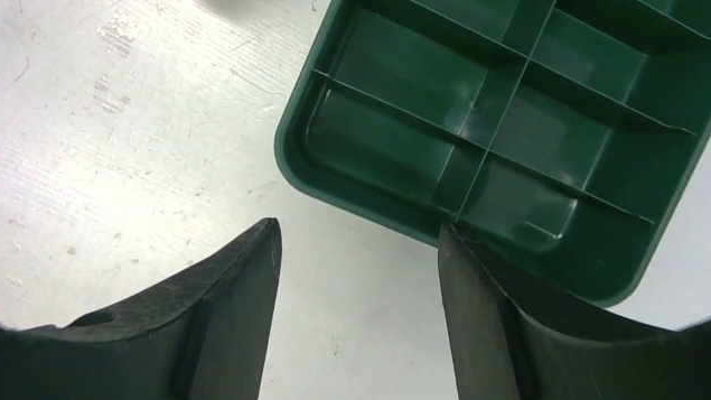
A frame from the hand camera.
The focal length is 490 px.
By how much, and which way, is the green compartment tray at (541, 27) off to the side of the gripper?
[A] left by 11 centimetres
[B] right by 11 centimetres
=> B
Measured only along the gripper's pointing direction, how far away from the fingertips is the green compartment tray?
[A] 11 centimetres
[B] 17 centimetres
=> B
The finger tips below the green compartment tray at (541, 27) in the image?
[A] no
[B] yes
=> B
